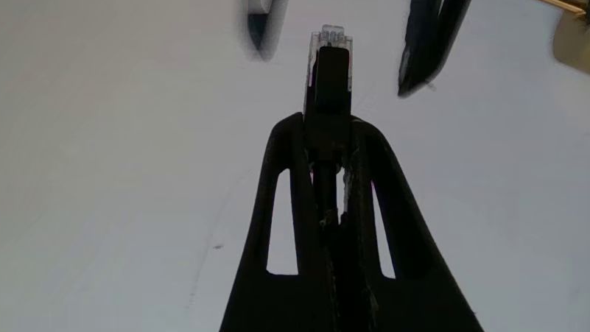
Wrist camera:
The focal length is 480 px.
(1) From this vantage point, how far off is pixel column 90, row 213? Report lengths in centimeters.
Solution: about 44.2 centimeters
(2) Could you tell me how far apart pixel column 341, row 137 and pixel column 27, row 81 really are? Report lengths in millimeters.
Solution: about 469 millimeters
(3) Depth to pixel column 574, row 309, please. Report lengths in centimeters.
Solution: about 46.7 centimeters
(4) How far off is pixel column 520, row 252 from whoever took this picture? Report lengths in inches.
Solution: about 18.9 inches
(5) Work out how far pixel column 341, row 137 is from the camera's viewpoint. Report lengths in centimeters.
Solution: about 11.5 centimeters
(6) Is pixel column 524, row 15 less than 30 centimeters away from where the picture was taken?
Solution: no
